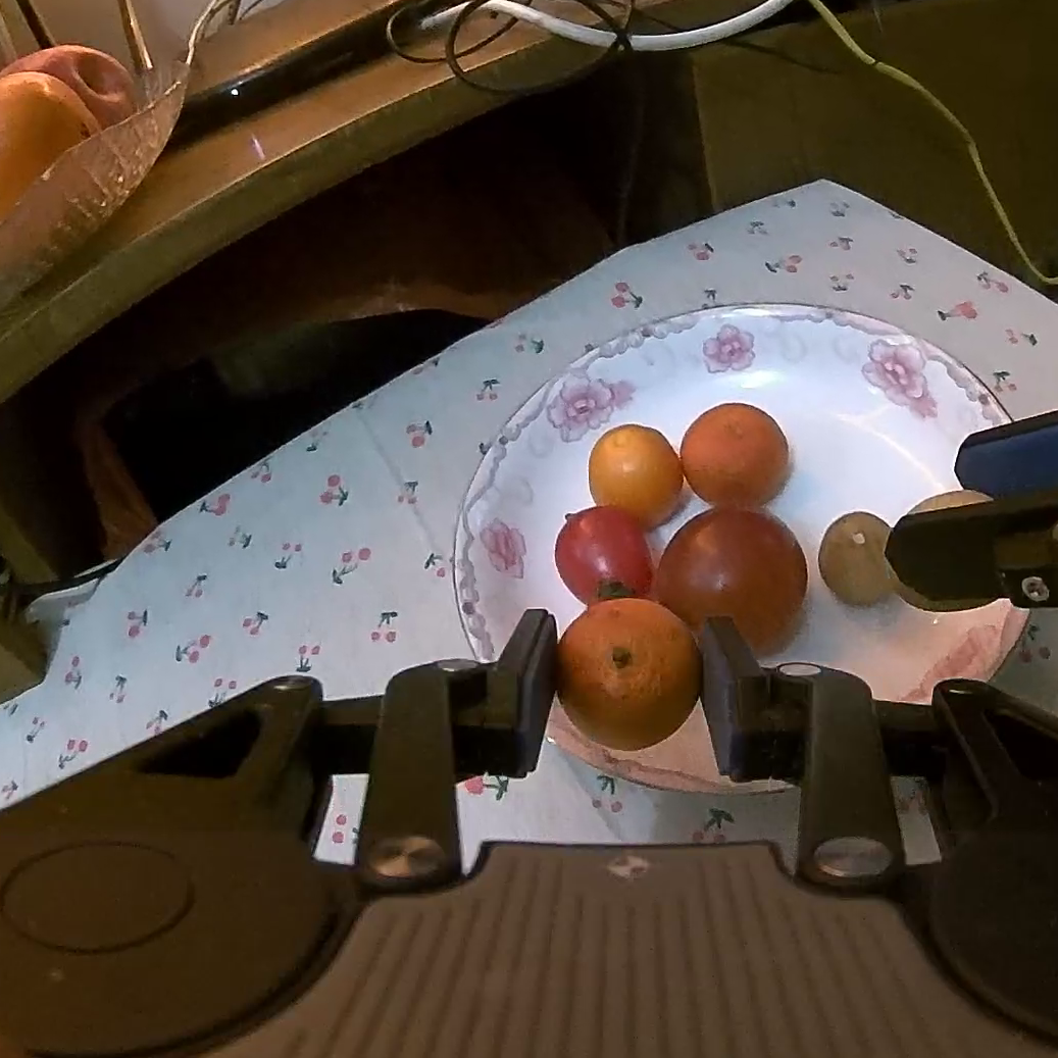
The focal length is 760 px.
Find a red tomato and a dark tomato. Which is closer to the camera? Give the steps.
Red tomato: at (604, 553), depth ≈ 22.1 cm
Dark tomato: at (732, 583), depth ≈ 19.8 cm
Depths: 19.8 < 22.1
Answer: dark tomato
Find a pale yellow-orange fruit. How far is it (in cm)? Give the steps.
Position in the image: (634, 472)
Endpoints: (591, 450), (686, 496)
Size in the image = √((686 - 591)² + (496 - 450)²) = 106 px
Physical size ≈ 3.4 cm
Distance = focal length · physical size / size in the image = 760 · 3.4 / 106 = 24.4 cm
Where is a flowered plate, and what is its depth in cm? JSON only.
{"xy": [837, 358], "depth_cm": 26.8}
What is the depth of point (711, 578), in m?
0.198
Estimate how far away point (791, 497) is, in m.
0.251
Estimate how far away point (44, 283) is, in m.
0.229
